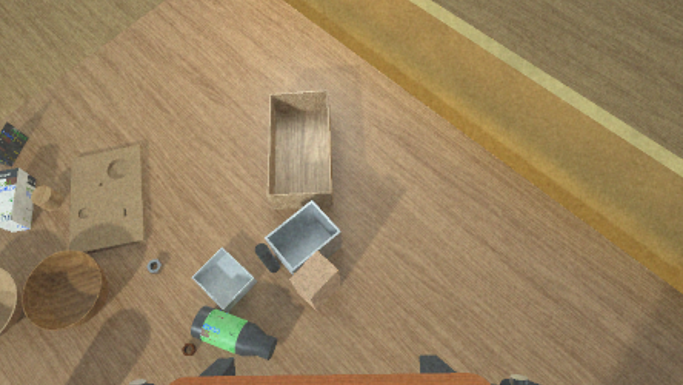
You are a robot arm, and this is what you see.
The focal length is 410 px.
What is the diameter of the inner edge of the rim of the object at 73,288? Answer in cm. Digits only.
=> 11.0
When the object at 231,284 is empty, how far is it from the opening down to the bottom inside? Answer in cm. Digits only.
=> 2.1
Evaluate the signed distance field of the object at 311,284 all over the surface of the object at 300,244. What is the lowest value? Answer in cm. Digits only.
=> 0.8
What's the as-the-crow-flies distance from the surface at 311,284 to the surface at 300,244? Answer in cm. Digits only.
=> 12.1
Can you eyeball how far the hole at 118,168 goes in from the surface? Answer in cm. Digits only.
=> 0.7
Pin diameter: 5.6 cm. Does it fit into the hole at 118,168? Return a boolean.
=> False
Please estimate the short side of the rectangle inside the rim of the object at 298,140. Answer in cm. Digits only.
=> 8.7
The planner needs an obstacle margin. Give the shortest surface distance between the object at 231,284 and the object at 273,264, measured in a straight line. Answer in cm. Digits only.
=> 2.2
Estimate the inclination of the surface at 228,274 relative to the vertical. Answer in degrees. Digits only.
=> 90
